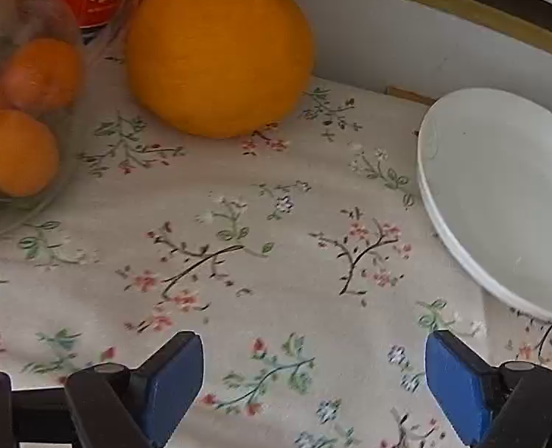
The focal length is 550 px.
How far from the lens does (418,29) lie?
13.68 inches

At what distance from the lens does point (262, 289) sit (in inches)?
10.43

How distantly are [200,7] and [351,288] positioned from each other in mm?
159

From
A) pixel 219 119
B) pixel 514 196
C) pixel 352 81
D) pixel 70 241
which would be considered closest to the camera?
pixel 70 241

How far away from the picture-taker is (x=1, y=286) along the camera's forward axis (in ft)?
0.743

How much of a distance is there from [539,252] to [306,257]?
0.155 metres

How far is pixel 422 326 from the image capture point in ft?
0.901

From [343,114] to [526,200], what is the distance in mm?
138

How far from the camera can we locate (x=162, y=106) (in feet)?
0.911

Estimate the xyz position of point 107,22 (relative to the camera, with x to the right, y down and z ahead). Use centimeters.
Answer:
(-10.0, -11.7, 29.6)

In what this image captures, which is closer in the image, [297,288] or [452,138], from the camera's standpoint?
[297,288]

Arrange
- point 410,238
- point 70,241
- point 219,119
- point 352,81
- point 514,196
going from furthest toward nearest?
point 352,81 → point 514,196 → point 410,238 → point 219,119 → point 70,241

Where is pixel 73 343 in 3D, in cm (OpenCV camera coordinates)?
(-8.9, 5.2, 22.5)

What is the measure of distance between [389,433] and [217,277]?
110mm

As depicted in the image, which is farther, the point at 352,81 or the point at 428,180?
the point at 352,81

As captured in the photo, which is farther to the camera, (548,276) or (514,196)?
(514,196)

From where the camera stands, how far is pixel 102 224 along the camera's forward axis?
0.260 m

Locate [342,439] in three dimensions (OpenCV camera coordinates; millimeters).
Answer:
(29, 97, 232)

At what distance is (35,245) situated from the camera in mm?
243

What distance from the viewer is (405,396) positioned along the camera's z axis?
0.250 meters

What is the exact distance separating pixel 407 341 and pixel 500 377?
17.0 centimetres

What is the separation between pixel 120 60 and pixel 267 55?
108 mm

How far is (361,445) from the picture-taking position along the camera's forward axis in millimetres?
232
